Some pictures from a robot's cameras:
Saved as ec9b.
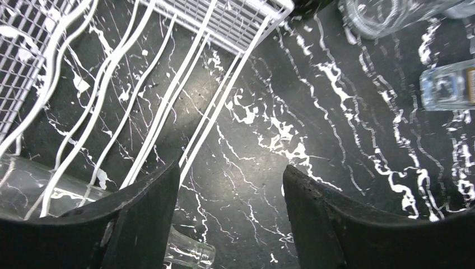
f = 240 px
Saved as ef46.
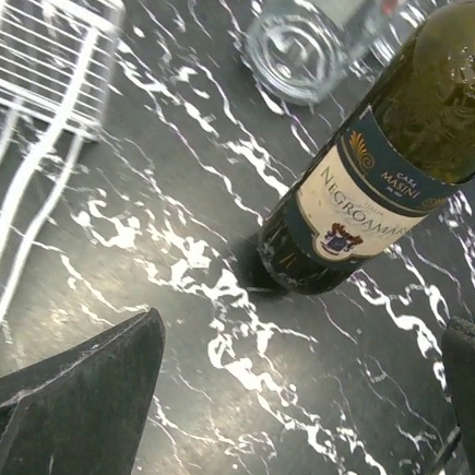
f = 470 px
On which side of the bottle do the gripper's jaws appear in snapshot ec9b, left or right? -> left
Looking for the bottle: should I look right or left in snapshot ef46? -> right
